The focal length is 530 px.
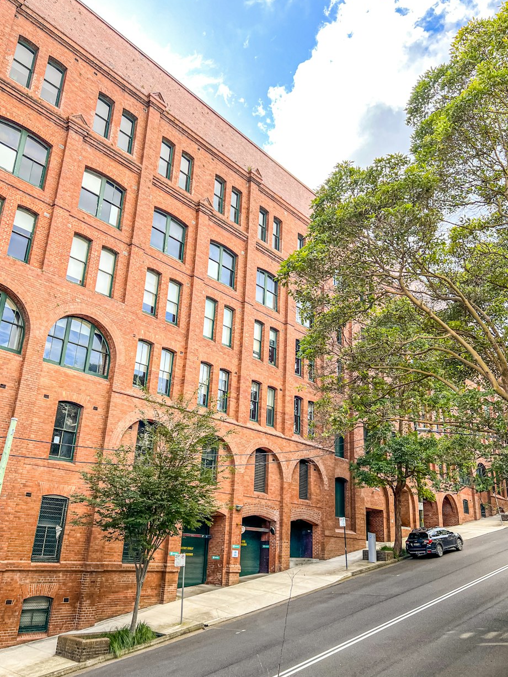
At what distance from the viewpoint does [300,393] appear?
97.8ft

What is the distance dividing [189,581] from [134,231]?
15.3m

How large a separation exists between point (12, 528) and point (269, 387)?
15.0 meters

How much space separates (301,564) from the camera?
27.3 metres

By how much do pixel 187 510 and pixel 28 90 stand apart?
16.9 metres

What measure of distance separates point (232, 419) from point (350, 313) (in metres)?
10.4

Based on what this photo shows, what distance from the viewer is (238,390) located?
85.3 ft

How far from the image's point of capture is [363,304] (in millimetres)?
16905

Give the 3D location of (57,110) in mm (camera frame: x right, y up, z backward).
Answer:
(-7841, 9076, -21002)

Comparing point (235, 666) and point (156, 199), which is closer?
point (235, 666)

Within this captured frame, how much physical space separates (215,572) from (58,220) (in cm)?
1626

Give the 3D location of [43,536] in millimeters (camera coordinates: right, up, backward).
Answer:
(-6952, -6561, -17288)

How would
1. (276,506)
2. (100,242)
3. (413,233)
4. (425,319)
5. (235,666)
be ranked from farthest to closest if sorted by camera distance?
(276,506) > (100,242) > (425,319) > (413,233) > (235,666)

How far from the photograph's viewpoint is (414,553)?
2808 cm

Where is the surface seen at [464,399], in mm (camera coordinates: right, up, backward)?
(5608, -1625, -14057)

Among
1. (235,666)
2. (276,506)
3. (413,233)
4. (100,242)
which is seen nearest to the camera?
(235,666)

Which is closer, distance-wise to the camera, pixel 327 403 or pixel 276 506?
pixel 327 403

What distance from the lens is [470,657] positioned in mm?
11933

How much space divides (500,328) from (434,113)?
7.04 m

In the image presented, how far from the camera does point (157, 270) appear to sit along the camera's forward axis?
23.4 meters

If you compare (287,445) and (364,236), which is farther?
(287,445)

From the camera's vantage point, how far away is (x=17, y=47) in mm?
20561

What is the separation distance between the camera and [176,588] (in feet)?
68.6
